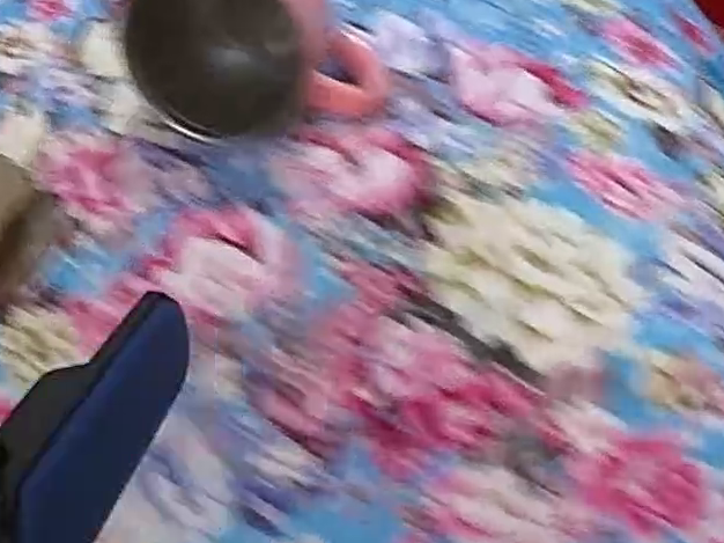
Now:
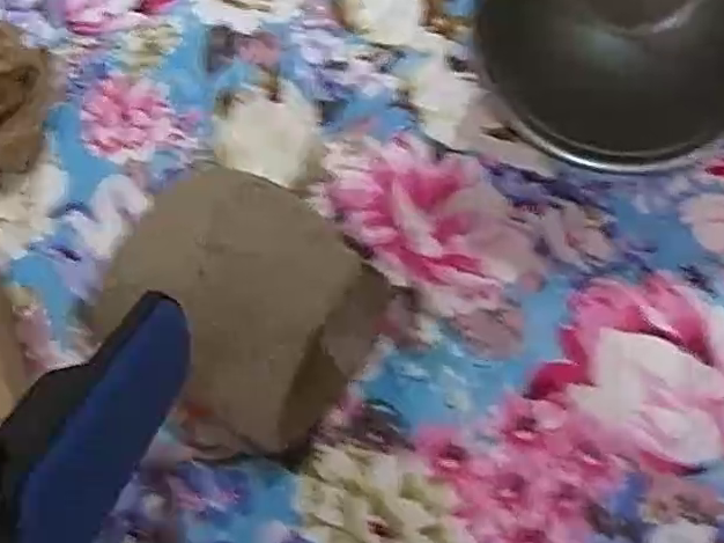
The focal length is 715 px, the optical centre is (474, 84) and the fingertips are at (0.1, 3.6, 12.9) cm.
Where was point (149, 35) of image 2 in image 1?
out of view
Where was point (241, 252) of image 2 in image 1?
out of view
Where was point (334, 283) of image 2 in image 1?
[13, 201]
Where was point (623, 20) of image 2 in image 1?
[203, 41]
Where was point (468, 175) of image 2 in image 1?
[125, 150]
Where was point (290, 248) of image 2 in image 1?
out of view
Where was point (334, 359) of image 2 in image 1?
[22, 257]
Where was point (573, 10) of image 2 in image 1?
[172, 38]
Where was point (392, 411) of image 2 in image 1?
[55, 287]
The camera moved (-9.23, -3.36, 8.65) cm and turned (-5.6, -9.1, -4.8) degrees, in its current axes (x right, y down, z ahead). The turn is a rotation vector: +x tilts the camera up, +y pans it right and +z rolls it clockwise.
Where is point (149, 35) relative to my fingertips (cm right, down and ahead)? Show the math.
In image 1: out of view, so can't triangulate
Depth ≈ 23.0 cm
Right of the camera ≈ -11.3 cm
Down from the camera ≈ -1.7 cm
From the fingertips = (right, down, depth) - fingertips = (-11.3, -1.7, 23.0) - (0.1, 3.6, 12.9) = (-11.4, -5.3, 10.1) cm
Between the fingers? no
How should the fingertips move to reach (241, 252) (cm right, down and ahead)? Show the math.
In image 1: out of view, so can't triangulate
Depth ≈ 14.0 cm
Right of the camera ≈ -4.9 cm
Down from the camera ≈ 3.5 cm
From the fingertips = (right, down, depth) - fingertips = (-4.9, 3.5, 14.0) - (0.1, 3.6, 12.9) = (-5.0, -0.1, 1.1) cm
Between the fingers? maybe
